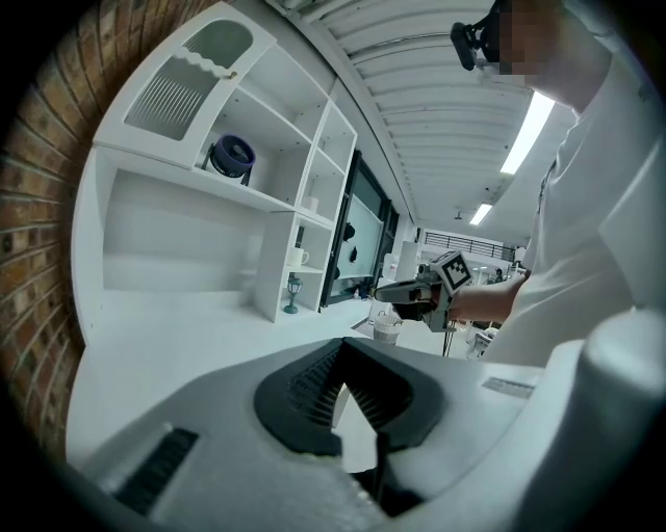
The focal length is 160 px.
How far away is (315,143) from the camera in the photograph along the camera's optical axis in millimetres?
612

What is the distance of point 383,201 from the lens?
334.8cm

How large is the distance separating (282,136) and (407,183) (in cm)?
312.9

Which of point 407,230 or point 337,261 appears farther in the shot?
point 407,230

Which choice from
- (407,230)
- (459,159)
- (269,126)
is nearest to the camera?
(269,126)

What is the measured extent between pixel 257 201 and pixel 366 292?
2814mm

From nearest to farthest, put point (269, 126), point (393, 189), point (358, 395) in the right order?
point (358, 395) → point (269, 126) → point (393, 189)

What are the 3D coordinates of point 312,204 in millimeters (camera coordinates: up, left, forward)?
(318, 119, 785)

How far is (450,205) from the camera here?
312.1cm

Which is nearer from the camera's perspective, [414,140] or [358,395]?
[358,395]

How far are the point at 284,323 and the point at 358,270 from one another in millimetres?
2280

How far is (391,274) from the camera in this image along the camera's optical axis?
2794 mm

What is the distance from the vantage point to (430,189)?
9.347 feet

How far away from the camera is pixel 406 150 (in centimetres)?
197.3

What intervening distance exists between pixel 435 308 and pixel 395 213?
4292 mm

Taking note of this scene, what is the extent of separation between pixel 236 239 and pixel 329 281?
1438mm

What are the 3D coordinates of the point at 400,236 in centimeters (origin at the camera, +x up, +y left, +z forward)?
(78.5, -177.8, 411.1)

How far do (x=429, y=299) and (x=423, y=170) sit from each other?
3.027 metres

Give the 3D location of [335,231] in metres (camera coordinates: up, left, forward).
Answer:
(0.430, -0.001, 1.973)

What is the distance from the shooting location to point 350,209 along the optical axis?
7.223 feet

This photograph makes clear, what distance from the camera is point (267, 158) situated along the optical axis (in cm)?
68.4

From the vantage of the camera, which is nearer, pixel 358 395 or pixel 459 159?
pixel 358 395

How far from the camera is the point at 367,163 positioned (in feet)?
7.356
